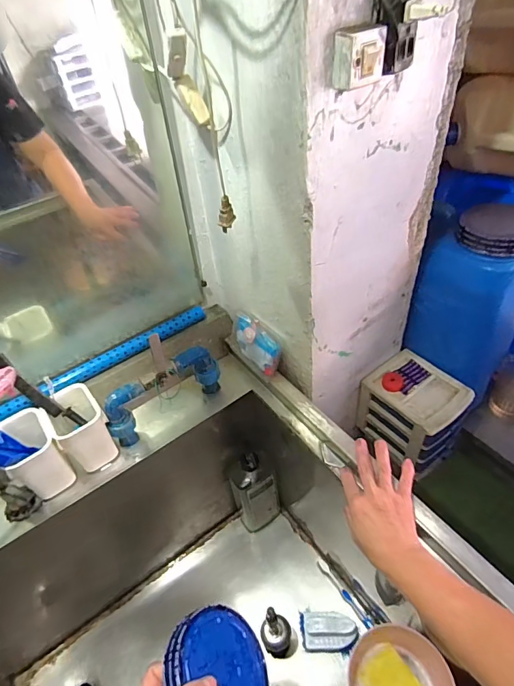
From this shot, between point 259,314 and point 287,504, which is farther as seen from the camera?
point 287,504

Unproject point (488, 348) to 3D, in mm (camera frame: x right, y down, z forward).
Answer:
(428, 11, 780)

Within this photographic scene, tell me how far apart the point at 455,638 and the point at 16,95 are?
135.1cm

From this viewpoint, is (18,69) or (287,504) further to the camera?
(18,69)

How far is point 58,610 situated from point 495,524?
2.847 feet

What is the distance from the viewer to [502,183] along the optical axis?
82.3 cm

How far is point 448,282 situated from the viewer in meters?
0.745

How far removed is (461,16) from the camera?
47.2cm

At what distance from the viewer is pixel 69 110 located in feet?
7.193

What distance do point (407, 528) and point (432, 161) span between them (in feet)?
1.601

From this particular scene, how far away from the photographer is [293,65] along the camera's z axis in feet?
1.316

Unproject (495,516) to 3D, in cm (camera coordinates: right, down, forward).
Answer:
(42.9, 31.1, 75.7)

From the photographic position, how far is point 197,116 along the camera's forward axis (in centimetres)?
52.3

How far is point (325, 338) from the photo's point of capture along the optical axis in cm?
66.4

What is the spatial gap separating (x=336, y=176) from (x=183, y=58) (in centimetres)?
21.7

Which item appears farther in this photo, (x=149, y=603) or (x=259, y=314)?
(x=149, y=603)

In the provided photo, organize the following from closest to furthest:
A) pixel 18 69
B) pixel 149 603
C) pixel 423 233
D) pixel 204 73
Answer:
pixel 204 73 → pixel 423 233 → pixel 149 603 → pixel 18 69

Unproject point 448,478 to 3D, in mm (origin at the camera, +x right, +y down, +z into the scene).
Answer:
(370, 262, 817)

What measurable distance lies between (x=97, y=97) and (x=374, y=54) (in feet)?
7.885

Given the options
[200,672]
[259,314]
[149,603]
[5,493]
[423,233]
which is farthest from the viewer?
[149,603]

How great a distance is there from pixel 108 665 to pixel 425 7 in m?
1.093

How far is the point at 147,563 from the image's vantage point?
91.4cm

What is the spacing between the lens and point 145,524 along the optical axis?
0.925 m
